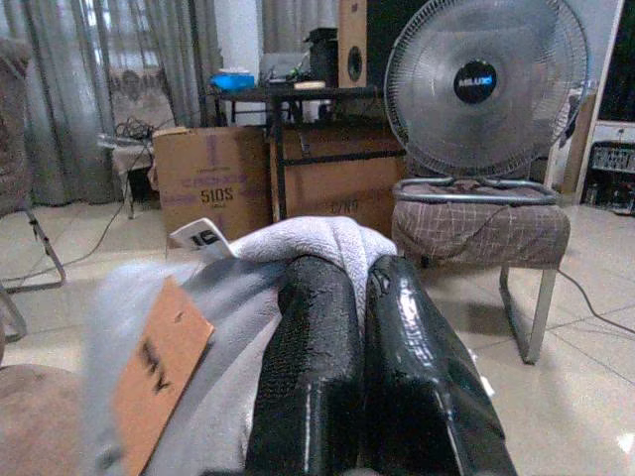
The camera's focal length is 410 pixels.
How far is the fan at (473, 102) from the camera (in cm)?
94.6
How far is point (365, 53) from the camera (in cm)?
123.3
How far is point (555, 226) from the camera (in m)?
0.880
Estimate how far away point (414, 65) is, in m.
0.982
